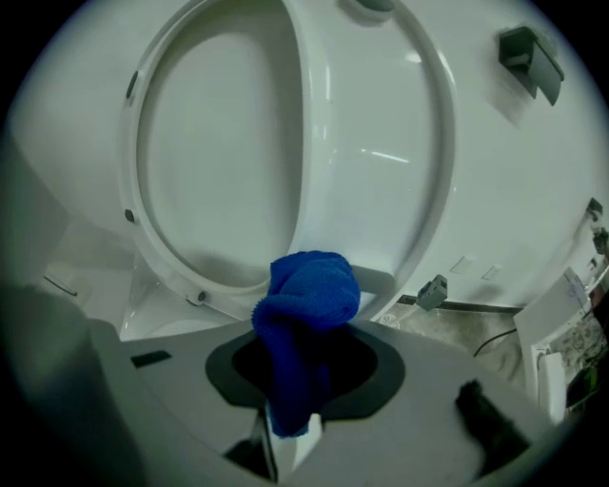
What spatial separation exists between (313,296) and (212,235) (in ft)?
0.432

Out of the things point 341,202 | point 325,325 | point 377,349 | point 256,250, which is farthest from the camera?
point 256,250

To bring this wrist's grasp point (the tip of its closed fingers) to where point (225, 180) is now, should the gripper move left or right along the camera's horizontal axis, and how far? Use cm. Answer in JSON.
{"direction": "left", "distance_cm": 6.4}

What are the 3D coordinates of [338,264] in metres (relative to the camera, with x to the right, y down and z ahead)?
(0.022, 0.015, 0.095)

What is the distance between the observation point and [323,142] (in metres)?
0.093

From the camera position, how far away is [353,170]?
96mm

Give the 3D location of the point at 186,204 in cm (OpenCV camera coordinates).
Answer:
(-13.7, -4.5, 13.4)

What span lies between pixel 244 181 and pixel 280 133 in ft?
0.156

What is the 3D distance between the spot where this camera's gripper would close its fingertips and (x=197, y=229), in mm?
144

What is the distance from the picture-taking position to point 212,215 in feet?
0.432

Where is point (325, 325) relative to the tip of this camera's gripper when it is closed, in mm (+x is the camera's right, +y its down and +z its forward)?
(19, -3, -28)

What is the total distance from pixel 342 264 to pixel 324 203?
0.156ft

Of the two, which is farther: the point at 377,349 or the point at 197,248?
the point at 197,248

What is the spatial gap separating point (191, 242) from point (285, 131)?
0.554 feet

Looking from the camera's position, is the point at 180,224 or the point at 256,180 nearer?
the point at 256,180

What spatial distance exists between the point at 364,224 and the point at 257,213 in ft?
0.288

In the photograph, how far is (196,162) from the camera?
4.33 inches

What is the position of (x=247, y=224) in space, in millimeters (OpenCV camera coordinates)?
(-53, -16, 126)

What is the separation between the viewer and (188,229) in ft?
0.491

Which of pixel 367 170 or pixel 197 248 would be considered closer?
pixel 367 170

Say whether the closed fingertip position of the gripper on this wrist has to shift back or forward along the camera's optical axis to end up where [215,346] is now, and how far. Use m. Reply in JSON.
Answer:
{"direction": "back", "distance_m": 0.058}

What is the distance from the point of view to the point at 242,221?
0.414 ft

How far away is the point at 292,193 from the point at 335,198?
32 mm

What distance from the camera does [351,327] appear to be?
75mm

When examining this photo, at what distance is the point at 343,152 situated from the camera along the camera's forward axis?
0.305ft

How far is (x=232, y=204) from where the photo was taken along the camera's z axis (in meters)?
0.121

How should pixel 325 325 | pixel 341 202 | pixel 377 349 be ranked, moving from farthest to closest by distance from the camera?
pixel 341 202 > pixel 325 325 > pixel 377 349
